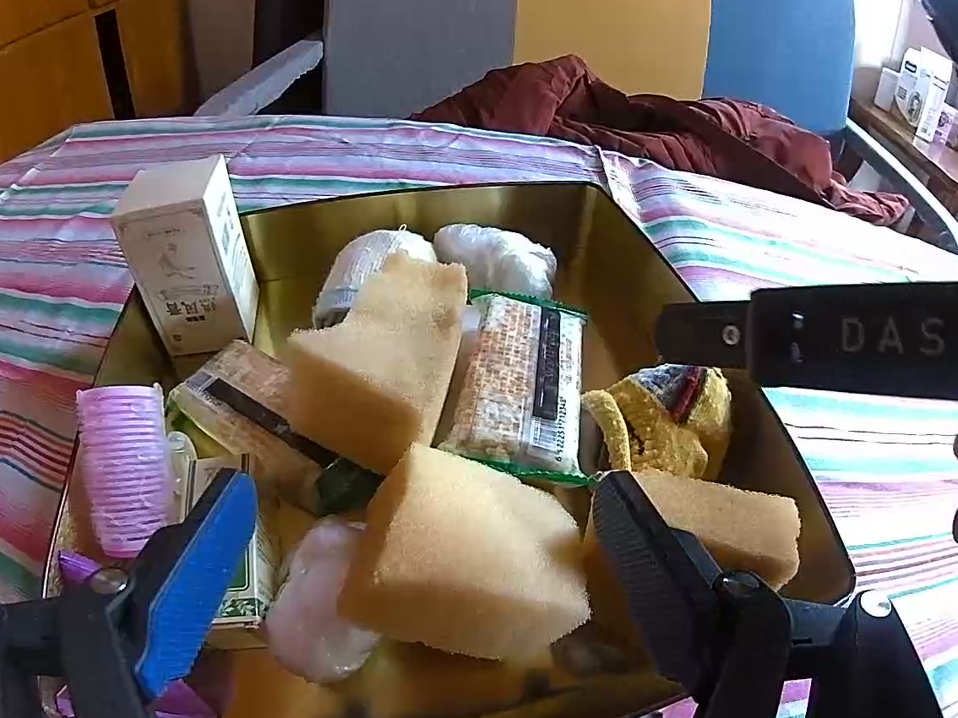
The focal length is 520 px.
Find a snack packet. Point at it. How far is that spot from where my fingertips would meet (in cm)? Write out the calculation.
Where the fingertips would meet: pixel (422, 468), depth ≈ 13.1 cm
Snack packet: pixel (524, 388), depth ≈ 20.3 cm
Forward = object depth - fingertip depth = 20.3 - 13.1 = 7.2 cm
Right of the fingertips ≈ 4.0 cm
Down from the fingertips ≈ -1.2 cm
Straight-line distance = sqrt(forward^2 + right^2 + down^2) = sqrt(7.2^2 + 4.0^2 + (-1.2)^2) = 8.3 cm
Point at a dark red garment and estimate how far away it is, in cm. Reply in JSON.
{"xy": [638, 122], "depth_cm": 56.5}
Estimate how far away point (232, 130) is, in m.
0.522
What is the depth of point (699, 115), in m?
0.527
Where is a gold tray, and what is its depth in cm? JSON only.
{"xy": [621, 241], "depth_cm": 28.5}
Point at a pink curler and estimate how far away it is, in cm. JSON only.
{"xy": [122, 469], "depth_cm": 16.0}
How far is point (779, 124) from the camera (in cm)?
52.3
